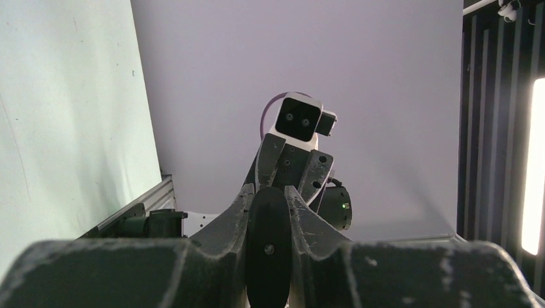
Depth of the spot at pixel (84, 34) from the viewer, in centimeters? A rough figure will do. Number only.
56
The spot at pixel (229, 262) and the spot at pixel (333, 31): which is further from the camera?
spot at pixel (333, 31)
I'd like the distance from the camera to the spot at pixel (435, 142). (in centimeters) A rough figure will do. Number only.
89
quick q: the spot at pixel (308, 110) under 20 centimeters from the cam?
nope
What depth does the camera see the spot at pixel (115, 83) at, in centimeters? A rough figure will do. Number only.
66
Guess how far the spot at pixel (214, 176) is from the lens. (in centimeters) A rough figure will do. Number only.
91
